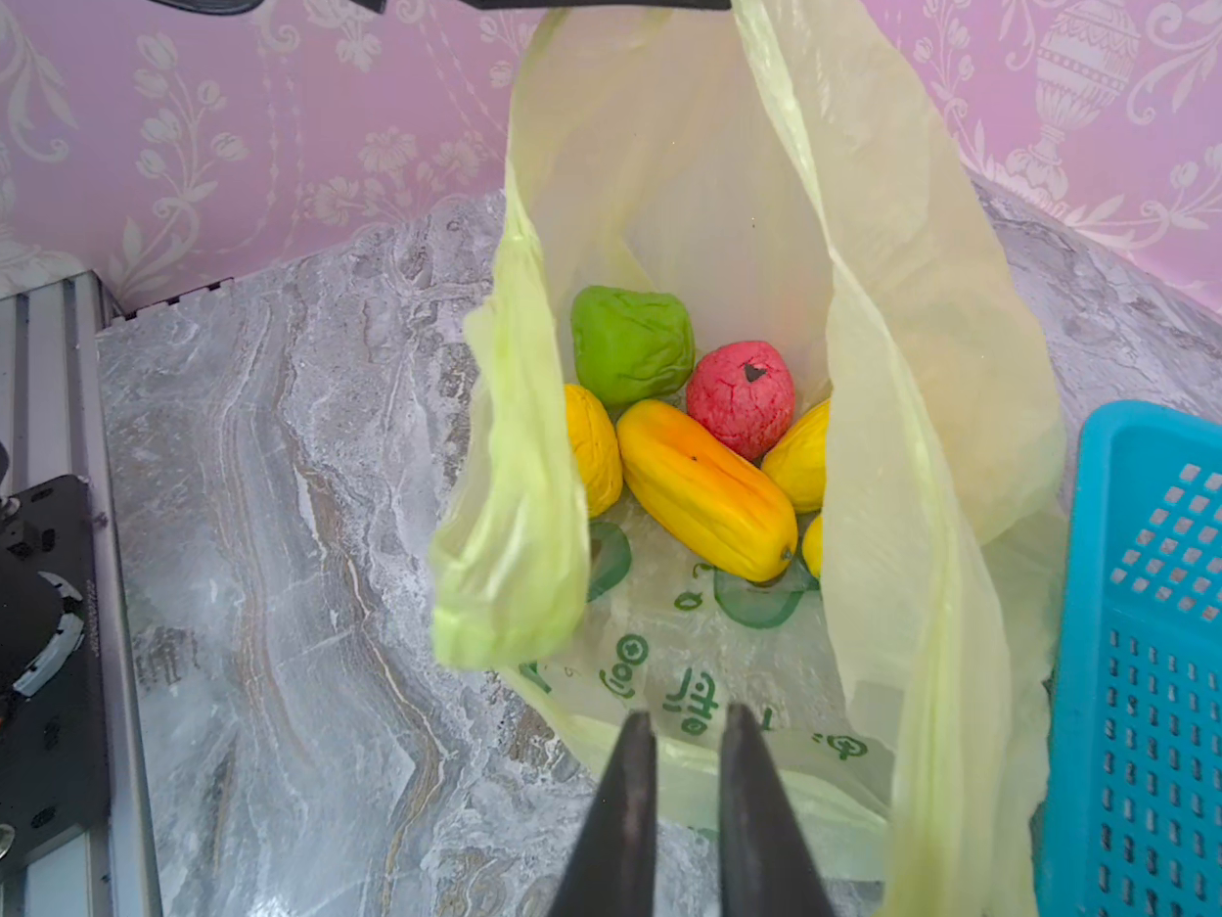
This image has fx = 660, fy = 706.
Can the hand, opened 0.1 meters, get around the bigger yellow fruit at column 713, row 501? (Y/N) Y
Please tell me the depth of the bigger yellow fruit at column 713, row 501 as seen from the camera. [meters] about 0.341 meters
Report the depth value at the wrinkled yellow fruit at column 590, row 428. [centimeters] about 35.4 centimeters
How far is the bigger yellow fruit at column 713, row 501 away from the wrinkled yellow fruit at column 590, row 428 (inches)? about 3.0 inches
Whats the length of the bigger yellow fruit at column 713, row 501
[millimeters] about 117 millimeters
